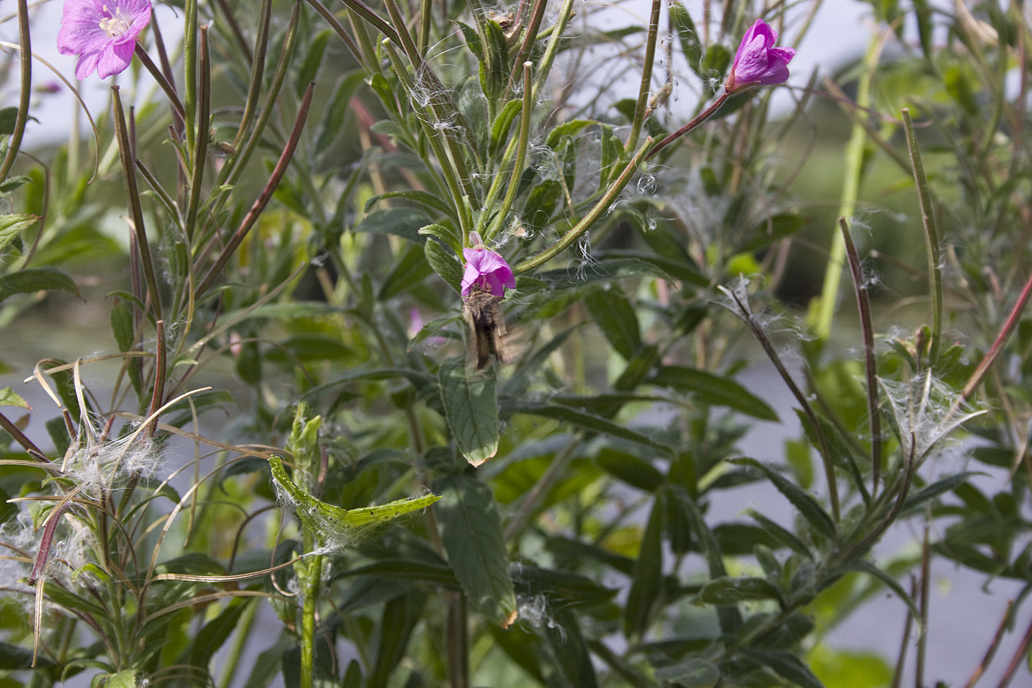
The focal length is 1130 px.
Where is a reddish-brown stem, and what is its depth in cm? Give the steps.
Position in the image: (263, 195)
Opposite edges: (201, 294), (313, 84)
Apparent size = √((313 − 201)² + (294 − 84)²) = 238 px
Real size ≈ 6.3 cm
Depth = focal length × real size ÷ apparent size = 1130 × 6.3 ÷ 238 = 29.9 cm
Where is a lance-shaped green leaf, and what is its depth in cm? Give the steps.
Position in the image: (338, 514)
Opposite edges: (272, 477), (435, 500)
Apparent size = √((435 − 272)² + (500 − 477)²) = 165 px
Real size ≈ 3.9 cm
Depth = focal length × real size ÷ apparent size = 1130 × 3.9 ÷ 165 = 26.7 cm
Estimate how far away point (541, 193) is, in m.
0.300
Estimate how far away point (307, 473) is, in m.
0.285
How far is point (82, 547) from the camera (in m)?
0.290
